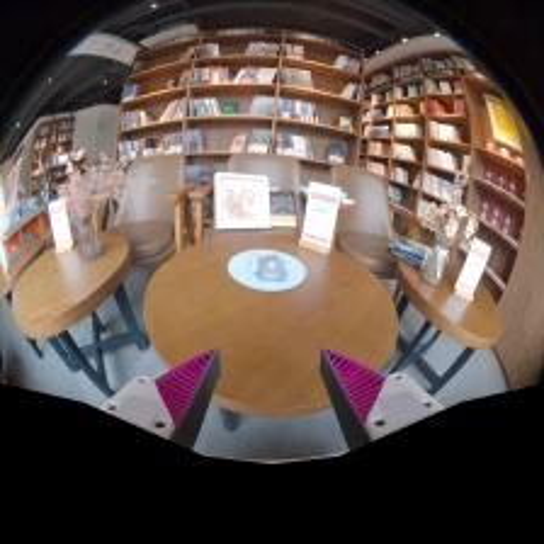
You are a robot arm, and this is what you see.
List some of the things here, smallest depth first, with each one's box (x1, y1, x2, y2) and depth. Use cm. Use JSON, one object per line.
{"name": "glass vase", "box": [420, 243, 452, 287], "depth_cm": 55.0}
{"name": "white sign stand", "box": [299, 182, 342, 255], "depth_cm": 62.1}
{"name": "white framed picture", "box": [214, 172, 270, 228], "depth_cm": 101.3}
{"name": "brown leather chair", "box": [109, 153, 194, 265], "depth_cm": 110.1}
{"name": "book", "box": [270, 187, 296, 226], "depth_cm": 112.5}
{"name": "brown leather chair", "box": [206, 153, 304, 236], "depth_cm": 116.2}
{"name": "brown leather chair", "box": [330, 165, 396, 279], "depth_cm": 126.4}
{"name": "book", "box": [221, 102, 238, 114], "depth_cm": 163.1}
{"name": "book", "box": [338, 114, 352, 131], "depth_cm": 168.4}
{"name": "book", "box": [231, 134, 248, 153], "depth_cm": 186.9}
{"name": "book", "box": [328, 143, 345, 163], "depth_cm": 192.0}

